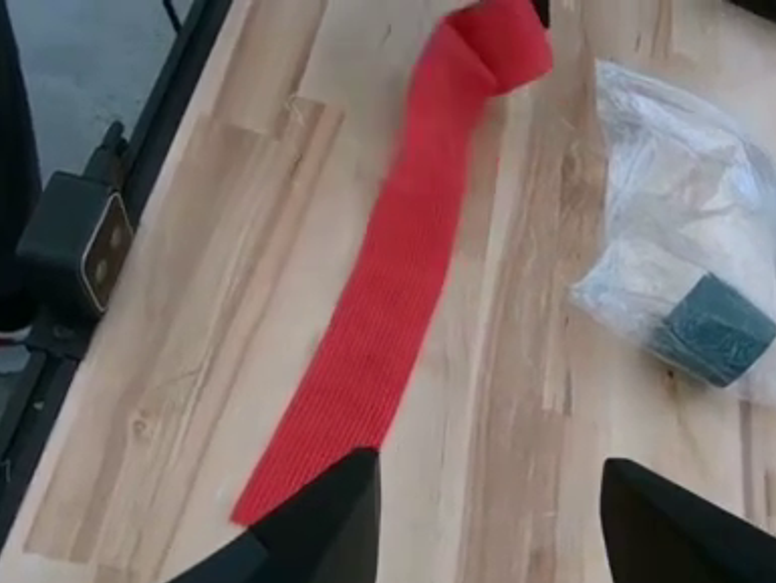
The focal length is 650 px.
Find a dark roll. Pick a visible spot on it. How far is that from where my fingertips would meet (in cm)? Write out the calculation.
Where the fingertips would meet: pixel (498, 478), depth ≈ 10.9 cm
Dark roll: pixel (712, 321), depth ≈ 36.1 cm
Ahead = object depth - fingertip depth = 36.1 - 10.9 = 25.2 cm
Right of the fingertips ≈ 14.4 cm
Down from the fingertips ≈ -4.4 cm
Straight-line distance = √(ahead² + right² + down²) = √(25.2² + 14.4² + (-4.4)²) = 29.4 cm
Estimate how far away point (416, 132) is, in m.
0.40
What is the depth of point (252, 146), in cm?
36.4
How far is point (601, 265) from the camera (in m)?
0.41
